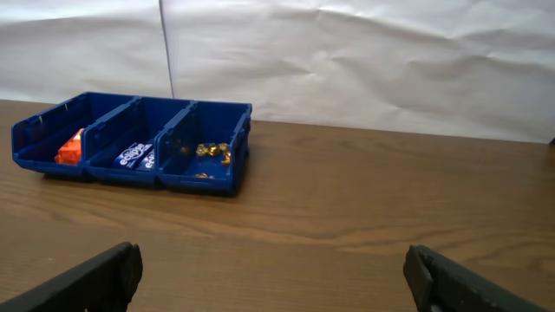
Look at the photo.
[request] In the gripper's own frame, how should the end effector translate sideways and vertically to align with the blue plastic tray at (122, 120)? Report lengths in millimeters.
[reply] 241 mm to the left, 80 mm down.
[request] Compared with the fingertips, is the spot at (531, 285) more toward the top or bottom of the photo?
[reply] Bottom.
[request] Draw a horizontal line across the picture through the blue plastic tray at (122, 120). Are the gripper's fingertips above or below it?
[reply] Below.
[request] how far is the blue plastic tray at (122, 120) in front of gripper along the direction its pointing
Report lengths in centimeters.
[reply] ~33.1 cm.
